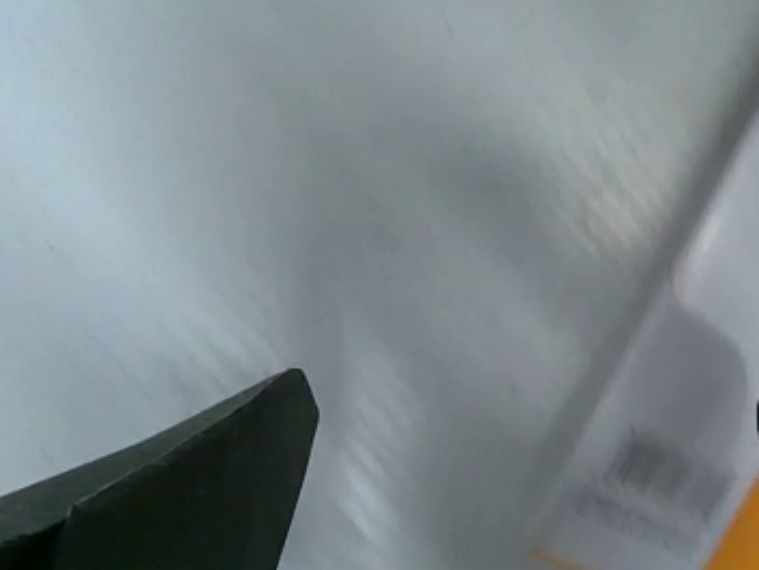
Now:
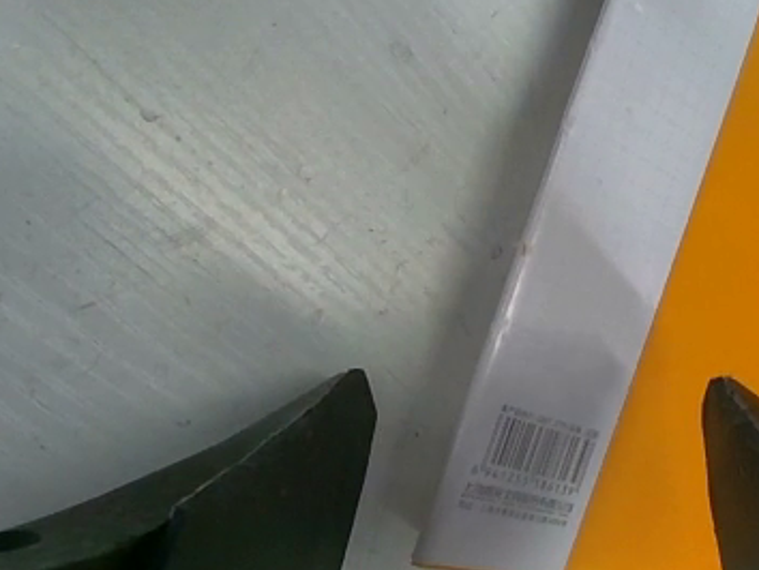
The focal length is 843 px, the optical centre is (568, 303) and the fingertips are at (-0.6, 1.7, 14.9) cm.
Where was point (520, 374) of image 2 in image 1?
[652, 398]
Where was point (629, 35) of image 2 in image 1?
out of view
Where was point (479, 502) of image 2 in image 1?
[596, 513]
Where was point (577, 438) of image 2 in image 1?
[706, 473]
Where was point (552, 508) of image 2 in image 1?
[675, 536]
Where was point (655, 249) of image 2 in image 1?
out of view
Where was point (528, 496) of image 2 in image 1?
[650, 518]
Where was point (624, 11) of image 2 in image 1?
out of view
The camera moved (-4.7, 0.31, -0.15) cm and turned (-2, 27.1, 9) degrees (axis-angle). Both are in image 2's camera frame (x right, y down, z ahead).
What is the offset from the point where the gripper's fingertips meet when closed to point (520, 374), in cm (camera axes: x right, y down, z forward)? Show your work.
Same point in image 1: (652, 398)
Lens distortion: small
With the camera's turn undone = (652, 398) rotated by (2, -27.1, -9) degrees = (253, 391)
Disparity in x = 253 - 520 = -267 px
Pixels from centre = 253 - 568 = -315 px
Depth = (focal length * move right - pixels from centre * move ahead) / disparity = (843 * (-4.7) - (-315) * (-0.15)) / (-267) = (-3962.1 - 47.25) / (-267) = -4009.35 / (-267) = 15.0 cm
Right of the camera = (x - centre x) * depth / focal length = (520 - 568) * 15.0 / 843 = -0.9 cm
Down from the camera = (y - centre y) * depth / focal length = (374 - 303) * 15.0 / 843 = 1.3 cm
Offset = (right, down, depth) - fingertips = (-0.9, 1.3, 15.0) - (-0.6, 1.7, 14.9) = (-0.3, -0.4, 0.1) cm
Is that point where the fingertips would close? yes
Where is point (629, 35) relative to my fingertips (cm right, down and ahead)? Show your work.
Same point in image 1: out of view, so can't triangulate
Depth by eye ≈ 15.9 cm
Right of the camera = (x - centre x) * depth / focal length = (629 - 568) * 15.9 / 843 = 1.2 cm
Down from the camera = (y - centre y) * depth / focal length = (35 - 303) * 15.9 / 843 = -5.1 cm
Offset = (right, down, depth) - fingertips = (1.2, -5.1, 15.9) - (-0.6, 1.7, 14.9) = (1.8, -6.8, 1.0) cm
Is that point where the fingertips would close? no
